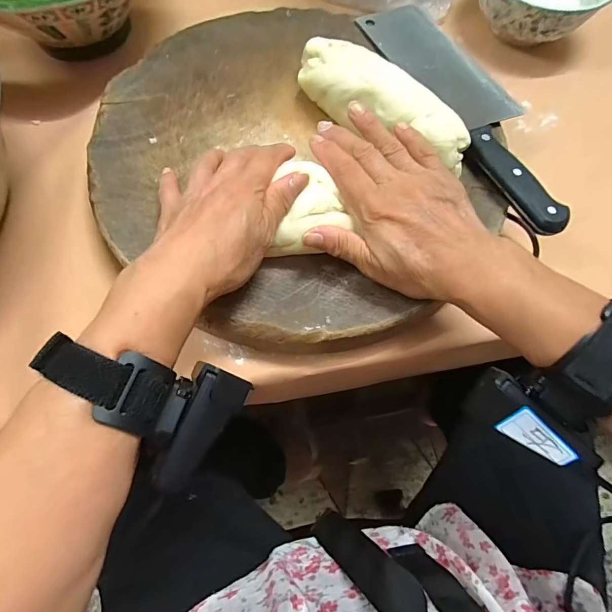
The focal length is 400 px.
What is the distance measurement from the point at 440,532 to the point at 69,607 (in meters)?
0.325

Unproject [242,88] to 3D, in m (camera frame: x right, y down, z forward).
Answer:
(-0.059, -0.202, 0.370)

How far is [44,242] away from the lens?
337 mm

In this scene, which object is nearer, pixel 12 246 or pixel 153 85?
pixel 12 246

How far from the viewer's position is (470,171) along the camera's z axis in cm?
34.0

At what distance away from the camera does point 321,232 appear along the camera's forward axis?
267 mm

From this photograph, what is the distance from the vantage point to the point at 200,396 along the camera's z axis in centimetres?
23.2

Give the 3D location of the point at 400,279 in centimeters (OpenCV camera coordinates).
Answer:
(6.2, -1.7, 26.2)

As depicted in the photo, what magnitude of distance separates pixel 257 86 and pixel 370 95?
12.1 cm

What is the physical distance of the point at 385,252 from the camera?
257 millimetres

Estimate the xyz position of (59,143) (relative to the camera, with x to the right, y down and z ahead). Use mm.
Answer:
(-236, -156, 381)

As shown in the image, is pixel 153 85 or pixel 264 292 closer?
pixel 264 292

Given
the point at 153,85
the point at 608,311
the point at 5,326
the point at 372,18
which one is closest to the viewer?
the point at 608,311

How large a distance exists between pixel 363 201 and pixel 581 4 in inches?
16.53

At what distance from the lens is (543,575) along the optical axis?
35.1cm

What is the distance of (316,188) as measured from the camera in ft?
0.900

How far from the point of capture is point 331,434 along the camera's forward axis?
96.0cm

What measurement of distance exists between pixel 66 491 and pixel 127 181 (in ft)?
0.795

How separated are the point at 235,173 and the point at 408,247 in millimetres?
128

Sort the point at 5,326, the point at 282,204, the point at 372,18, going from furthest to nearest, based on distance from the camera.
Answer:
the point at 372,18
the point at 5,326
the point at 282,204

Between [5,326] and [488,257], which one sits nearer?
[488,257]

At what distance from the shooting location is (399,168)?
0.277 m

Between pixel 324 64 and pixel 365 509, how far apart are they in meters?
0.880
